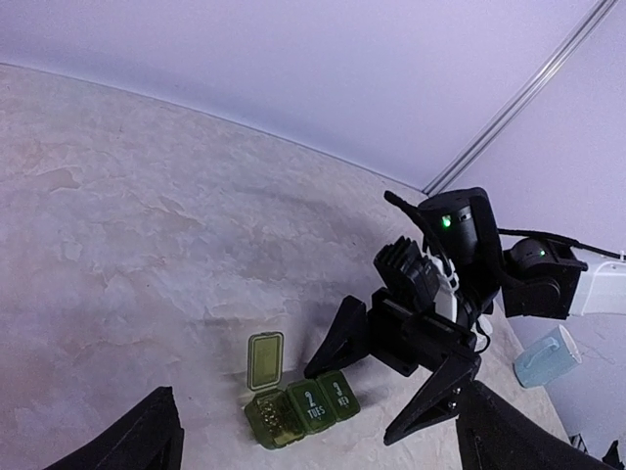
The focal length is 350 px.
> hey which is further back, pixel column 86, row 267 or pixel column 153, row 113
Pixel column 153, row 113 is further.
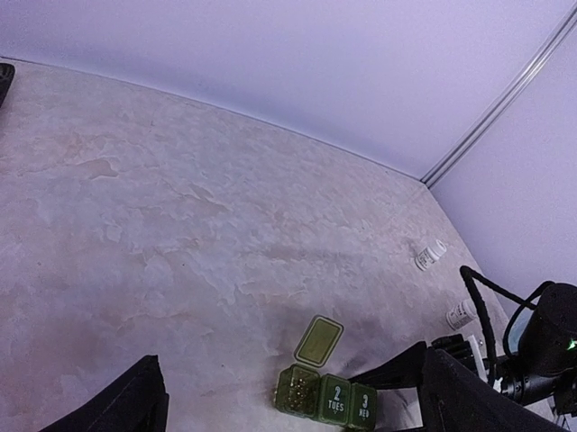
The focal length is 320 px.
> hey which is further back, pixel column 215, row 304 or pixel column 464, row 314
Pixel column 464, row 314 is further.
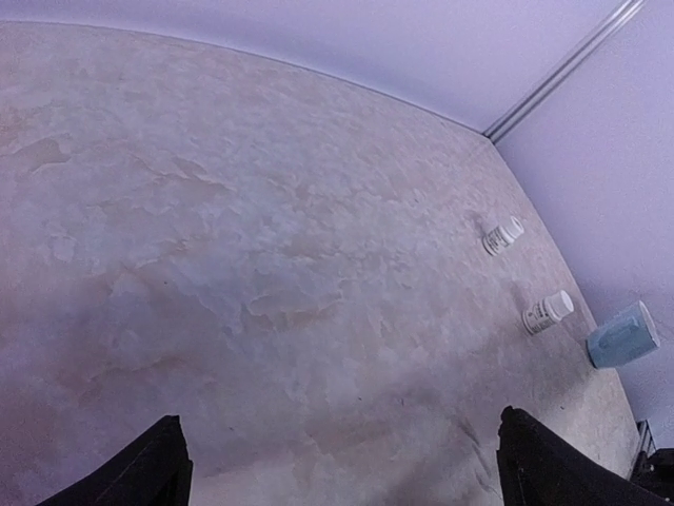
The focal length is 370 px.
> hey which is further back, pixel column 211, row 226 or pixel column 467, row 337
Pixel column 467, row 337 is further.
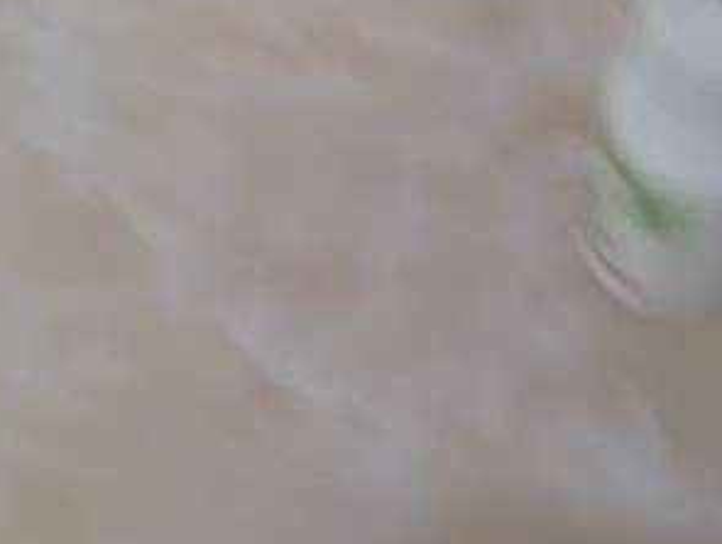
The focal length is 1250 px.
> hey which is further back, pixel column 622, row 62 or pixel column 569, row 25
Pixel column 569, row 25 is further.
